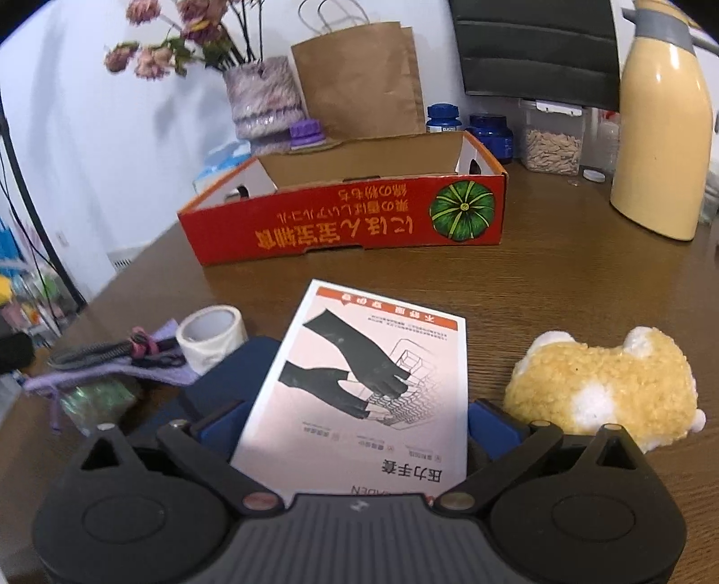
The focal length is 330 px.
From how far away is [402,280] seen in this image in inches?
10.54

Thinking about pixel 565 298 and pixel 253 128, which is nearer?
pixel 565 298

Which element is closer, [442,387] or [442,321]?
[442,387]

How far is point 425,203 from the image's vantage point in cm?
26.9

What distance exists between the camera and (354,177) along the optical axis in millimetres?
476

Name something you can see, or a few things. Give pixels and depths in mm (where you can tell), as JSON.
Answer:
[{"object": "white glove box", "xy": [364, 387], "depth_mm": 129}, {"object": "yellow plush toy", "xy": [607, 387]}]

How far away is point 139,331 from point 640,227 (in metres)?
0.521

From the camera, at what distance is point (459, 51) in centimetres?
34.8

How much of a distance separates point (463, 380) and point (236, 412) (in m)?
0.094

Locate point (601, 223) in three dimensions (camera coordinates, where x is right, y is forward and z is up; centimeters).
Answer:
(28.2, 30.6, 11.9)

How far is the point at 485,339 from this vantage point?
207 mm

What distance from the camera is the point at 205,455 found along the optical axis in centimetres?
6.9

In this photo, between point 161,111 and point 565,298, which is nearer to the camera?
point 565,298

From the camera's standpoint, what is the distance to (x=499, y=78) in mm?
356

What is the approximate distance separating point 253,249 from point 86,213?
114.2 centimetres

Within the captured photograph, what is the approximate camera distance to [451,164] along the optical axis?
0.440 m

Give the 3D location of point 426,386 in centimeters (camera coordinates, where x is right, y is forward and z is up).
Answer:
(2.7, 13.4, -2.5)

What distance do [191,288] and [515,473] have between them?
0.341 meters
